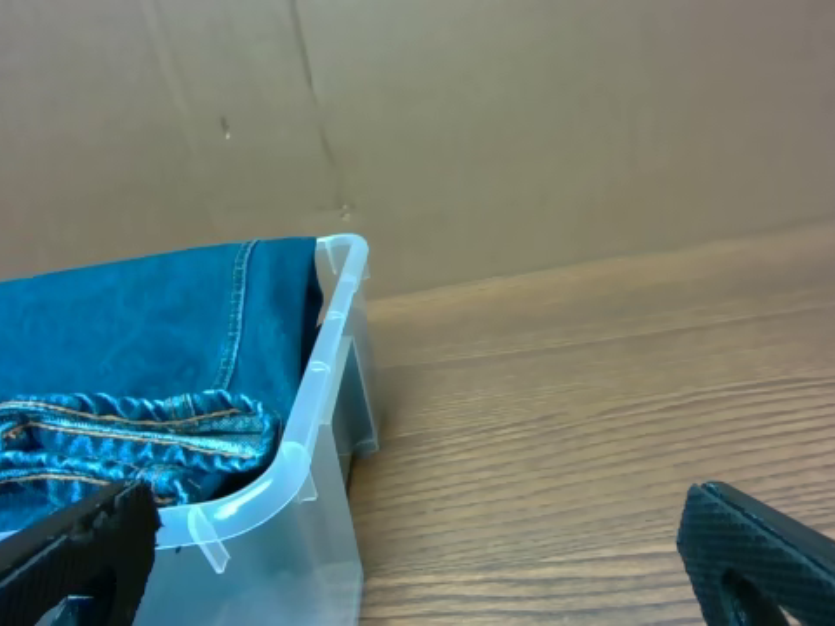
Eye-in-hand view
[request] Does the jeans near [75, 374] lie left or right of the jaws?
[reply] left
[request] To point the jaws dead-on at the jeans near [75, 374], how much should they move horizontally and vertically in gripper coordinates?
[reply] left by 199 mm, then down by 97 mm
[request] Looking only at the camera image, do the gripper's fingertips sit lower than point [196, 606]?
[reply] no
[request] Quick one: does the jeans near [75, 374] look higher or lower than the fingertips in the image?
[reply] higher
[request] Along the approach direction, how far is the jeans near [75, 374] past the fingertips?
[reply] 206 mm
